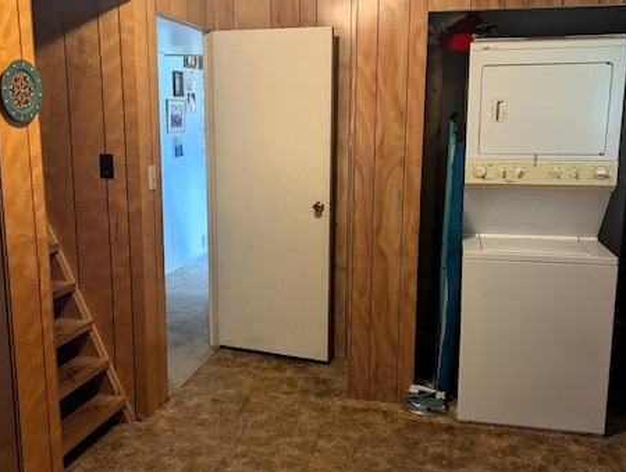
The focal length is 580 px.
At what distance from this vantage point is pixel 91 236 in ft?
8.96

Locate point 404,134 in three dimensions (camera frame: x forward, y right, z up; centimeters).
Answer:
(275, 43, 48)

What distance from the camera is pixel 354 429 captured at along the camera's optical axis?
271 centimetres

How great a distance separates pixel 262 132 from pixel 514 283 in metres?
1.62

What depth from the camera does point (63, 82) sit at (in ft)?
8.68

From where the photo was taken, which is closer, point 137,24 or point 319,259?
point 137,24

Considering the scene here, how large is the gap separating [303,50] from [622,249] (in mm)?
1987

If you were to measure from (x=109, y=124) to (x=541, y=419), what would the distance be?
2369mm

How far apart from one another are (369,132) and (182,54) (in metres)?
3.18

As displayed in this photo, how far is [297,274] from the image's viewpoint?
3.41 metres

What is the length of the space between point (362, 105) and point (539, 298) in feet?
3.94

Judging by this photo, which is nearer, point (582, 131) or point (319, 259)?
point (582, 131)

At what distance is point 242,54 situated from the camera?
328cm

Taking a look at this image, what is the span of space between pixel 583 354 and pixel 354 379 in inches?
43.5

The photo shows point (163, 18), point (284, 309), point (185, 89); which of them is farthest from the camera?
point (185, 89)

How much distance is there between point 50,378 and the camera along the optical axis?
209cm

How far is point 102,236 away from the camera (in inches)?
107

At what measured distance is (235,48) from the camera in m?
3.28

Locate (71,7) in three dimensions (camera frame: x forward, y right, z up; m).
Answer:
(2.57, -1.05, 0.99)

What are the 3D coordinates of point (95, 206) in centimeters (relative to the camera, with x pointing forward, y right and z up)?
(269, -99, 13)

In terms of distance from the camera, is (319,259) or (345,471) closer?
(345,471)

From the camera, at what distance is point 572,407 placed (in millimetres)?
2627

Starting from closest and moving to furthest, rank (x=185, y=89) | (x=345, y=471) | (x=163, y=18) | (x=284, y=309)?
(x=345, y=471)
(x=163, y=18)
(x=284, y=309)
(x=185, y=89)
